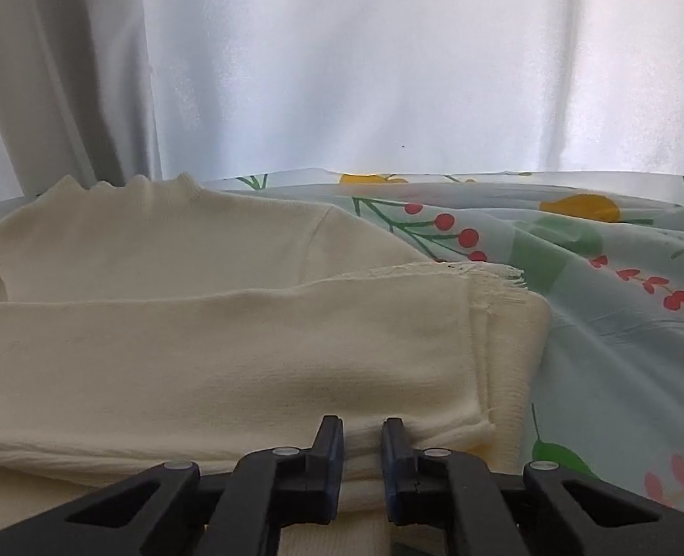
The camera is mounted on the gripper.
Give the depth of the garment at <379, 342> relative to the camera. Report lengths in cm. 18.5 cm
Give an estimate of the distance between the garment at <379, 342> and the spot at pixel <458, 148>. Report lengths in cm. 25.1 cm
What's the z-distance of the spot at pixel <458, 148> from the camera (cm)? 38.5 cm
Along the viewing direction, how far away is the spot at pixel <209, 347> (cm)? 20.1 cm
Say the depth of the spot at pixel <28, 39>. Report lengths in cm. 30.1 cm
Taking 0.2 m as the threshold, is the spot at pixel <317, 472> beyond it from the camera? no
